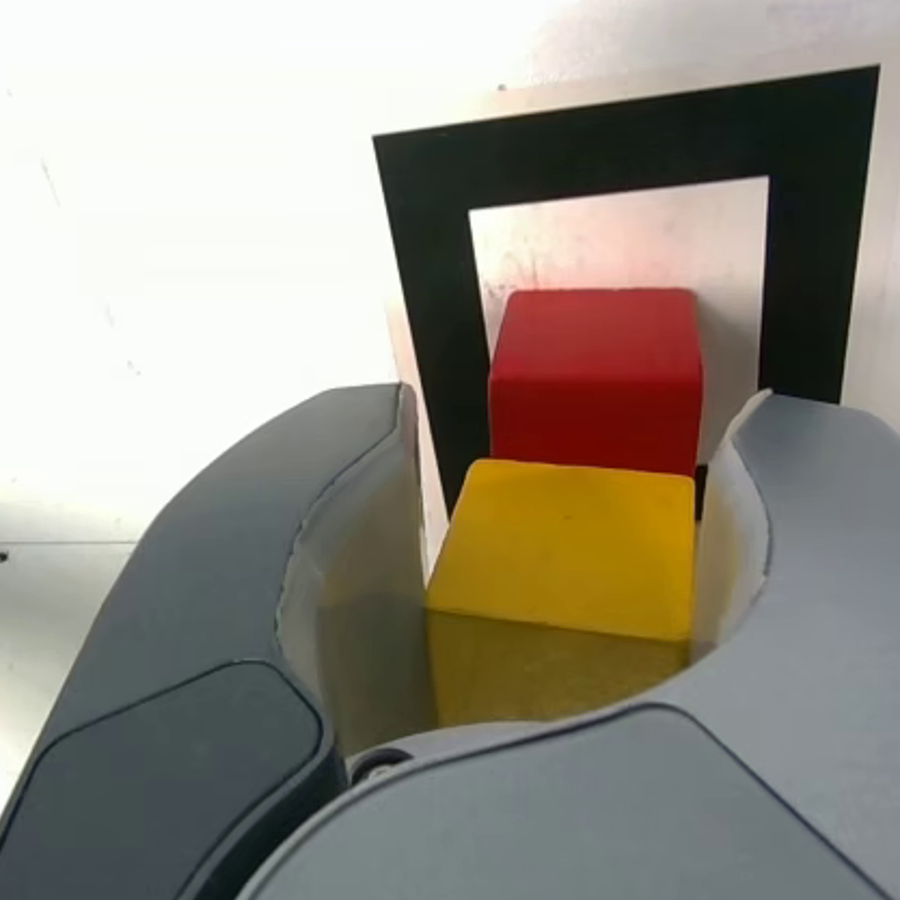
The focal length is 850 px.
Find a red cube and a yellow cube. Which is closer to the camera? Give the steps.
Red cube: pixel (594, 374), depth ≈ 15.9 cm
Yellow cube: pixel (570, 549), depth ≈ 12.8 cm
Comparison: 12.8 < 15.9
Answer: yellow cube
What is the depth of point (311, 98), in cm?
17.6
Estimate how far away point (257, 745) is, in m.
0.068
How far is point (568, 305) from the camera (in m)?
0.183
